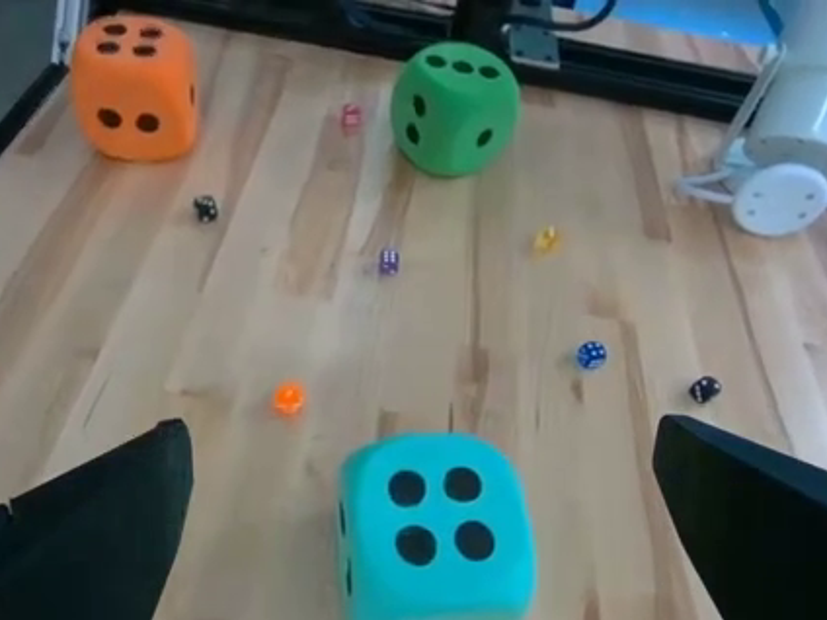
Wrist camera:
| the teal die near x=432, y=537 forward distance from tips along the gripper's axis | 0.126 metres |
| Image up/down needed from the gripper's centerline for the teal die near x=432, y=537 | down |
